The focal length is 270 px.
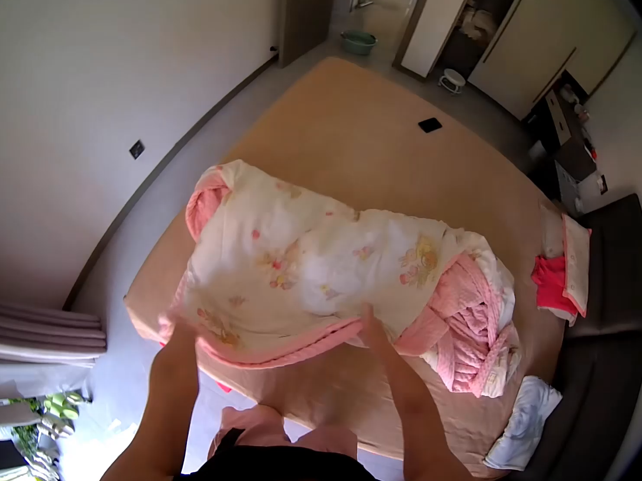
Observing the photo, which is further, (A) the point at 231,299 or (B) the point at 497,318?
(B) the point at 497,318

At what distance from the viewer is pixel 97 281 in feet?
3.910

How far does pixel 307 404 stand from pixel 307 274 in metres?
0.456

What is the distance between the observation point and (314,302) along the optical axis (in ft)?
2.758

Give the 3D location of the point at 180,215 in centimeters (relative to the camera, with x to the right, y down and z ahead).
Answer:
(-52.3, -9.3, 90.1)

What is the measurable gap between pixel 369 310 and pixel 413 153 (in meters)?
0.825

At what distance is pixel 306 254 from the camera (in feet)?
2.828

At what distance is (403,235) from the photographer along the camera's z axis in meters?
0.910

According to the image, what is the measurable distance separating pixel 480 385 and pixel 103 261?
204.4 cm

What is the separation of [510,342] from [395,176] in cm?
90.8

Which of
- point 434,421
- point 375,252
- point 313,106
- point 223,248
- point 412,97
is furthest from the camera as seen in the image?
point 412,97

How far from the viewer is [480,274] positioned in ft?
3.152

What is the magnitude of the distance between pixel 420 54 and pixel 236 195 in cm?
227.9

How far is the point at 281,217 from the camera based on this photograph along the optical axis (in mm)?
853

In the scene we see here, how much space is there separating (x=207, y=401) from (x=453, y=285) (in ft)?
4.364

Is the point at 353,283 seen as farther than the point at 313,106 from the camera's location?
No

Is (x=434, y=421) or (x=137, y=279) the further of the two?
(x=137, y=279)

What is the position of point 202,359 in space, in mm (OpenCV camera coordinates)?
(-387, 409, 773)

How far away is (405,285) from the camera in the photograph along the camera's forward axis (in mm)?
812

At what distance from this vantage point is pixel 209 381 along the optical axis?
1179mm

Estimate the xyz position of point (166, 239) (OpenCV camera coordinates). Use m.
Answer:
(-0.578, -0.002, 0.882)

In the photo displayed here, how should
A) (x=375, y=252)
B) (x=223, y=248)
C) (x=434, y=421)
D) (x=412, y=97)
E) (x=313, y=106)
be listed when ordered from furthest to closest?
1. (x=412, y=97)
2. (x=313, y=106)
3. (x=375, y=252)
4. (x=223, y=248)
5. (x=434, y=421)

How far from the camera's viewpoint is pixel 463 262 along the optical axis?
95.8cm
